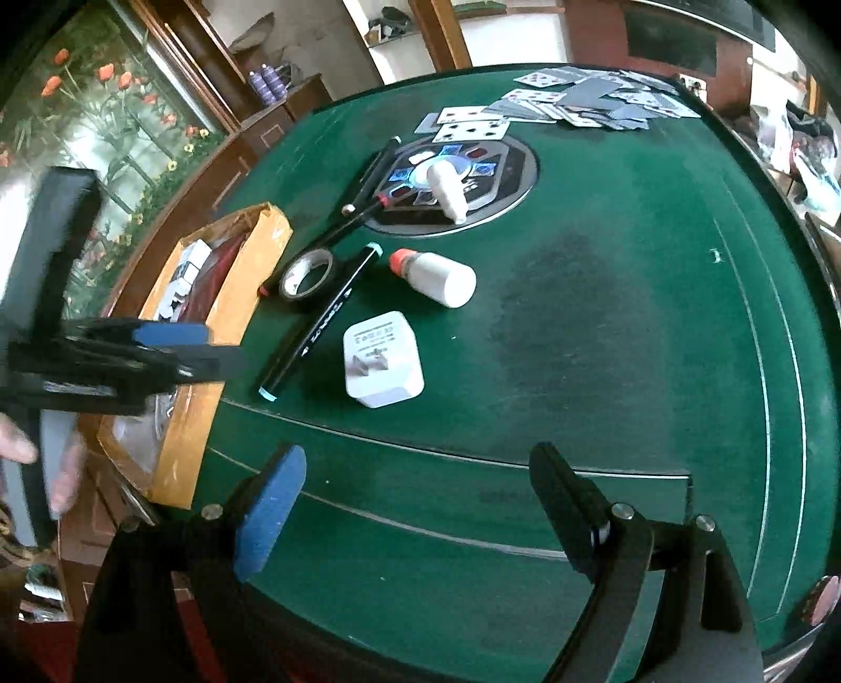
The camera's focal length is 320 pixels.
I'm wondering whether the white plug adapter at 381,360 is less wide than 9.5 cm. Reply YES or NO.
YES.
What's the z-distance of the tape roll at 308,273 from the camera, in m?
It's roughly 0.285 m from the lens.
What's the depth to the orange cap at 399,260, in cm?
Maybe 22.6 cm.
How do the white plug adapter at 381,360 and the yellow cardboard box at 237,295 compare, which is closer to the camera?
The white plug adapter is in front.
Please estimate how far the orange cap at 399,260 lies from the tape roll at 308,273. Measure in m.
Approximately 0.107 m.
